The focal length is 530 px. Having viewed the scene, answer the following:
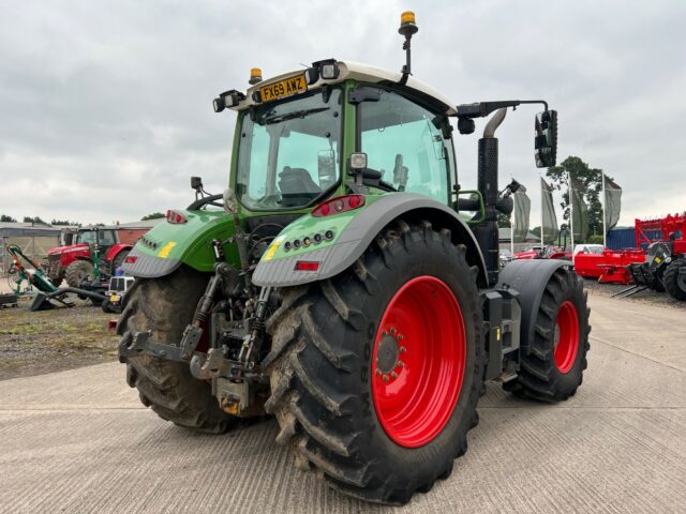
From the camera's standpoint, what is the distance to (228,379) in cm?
260

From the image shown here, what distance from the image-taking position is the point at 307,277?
7.31 ft

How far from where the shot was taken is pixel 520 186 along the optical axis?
4.17m

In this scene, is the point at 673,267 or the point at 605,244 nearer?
the point at 673,267

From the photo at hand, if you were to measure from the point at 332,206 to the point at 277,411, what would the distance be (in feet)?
3.26

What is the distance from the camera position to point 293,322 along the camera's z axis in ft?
7.41

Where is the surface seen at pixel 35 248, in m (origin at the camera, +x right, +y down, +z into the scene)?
(-17.46, -0.46, 29.91)

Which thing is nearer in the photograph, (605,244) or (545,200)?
(605,244)

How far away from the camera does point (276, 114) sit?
3408 millimetres

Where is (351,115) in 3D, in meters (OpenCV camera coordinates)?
(0.05, -0.80, 2.97)

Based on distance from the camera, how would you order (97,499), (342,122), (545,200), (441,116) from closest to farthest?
(97,499) → (342,122) → (441,116) → (545,200)

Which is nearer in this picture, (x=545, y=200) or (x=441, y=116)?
(x=441, y=116)

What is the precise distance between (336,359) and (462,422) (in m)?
1.04

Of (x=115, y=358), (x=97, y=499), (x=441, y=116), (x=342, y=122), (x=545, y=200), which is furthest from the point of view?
(x=545, y=200)

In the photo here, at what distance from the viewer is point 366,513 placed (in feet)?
7.57

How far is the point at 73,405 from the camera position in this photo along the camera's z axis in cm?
411

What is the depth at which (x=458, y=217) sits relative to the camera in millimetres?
2945

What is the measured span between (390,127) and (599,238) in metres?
48.2

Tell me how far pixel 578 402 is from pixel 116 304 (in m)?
8.62

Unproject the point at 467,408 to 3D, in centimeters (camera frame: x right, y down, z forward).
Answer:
(68, 82, 286)

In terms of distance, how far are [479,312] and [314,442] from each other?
1.27 meters

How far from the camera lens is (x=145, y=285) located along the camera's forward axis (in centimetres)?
313

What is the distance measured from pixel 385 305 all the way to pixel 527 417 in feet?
6.13
